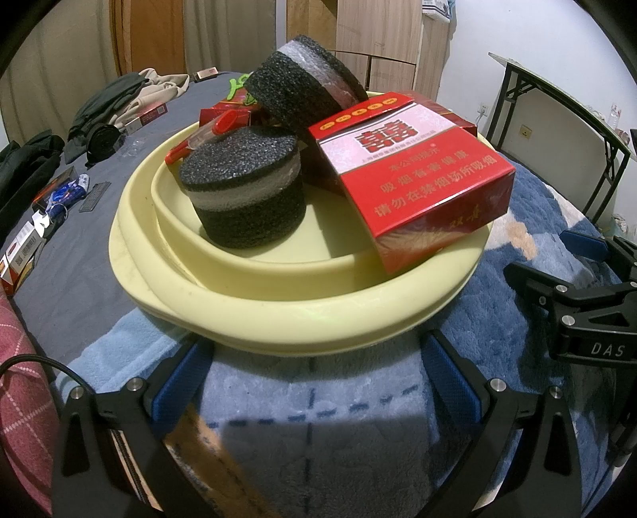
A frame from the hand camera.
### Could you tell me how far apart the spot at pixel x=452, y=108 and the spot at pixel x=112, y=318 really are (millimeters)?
Roughly 2076 millimeters.

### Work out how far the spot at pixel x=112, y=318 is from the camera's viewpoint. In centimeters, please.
Maybe 10.5 centimeters.

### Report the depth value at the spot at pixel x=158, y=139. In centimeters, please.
It's 24.1 centimeters away.

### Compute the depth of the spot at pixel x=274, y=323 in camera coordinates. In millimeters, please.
The depth is 66 millimeters.

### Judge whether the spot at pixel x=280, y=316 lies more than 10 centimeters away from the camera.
no

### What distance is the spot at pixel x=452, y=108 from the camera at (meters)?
About 1.363 meters from the camera.

